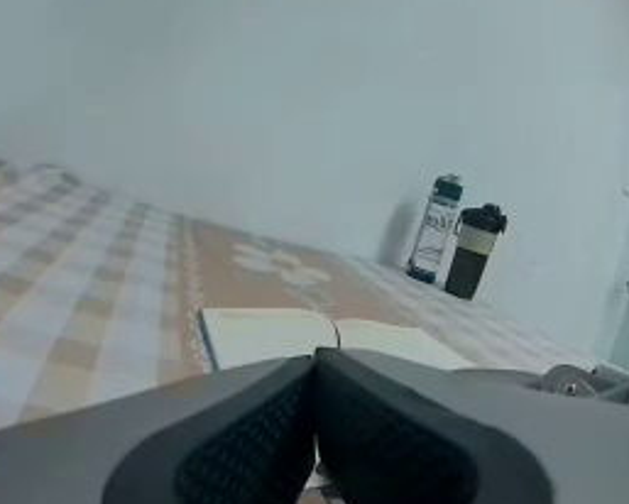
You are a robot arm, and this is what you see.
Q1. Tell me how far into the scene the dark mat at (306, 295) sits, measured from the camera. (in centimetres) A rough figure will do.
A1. I don't see the dark mat anywhere in the frame.

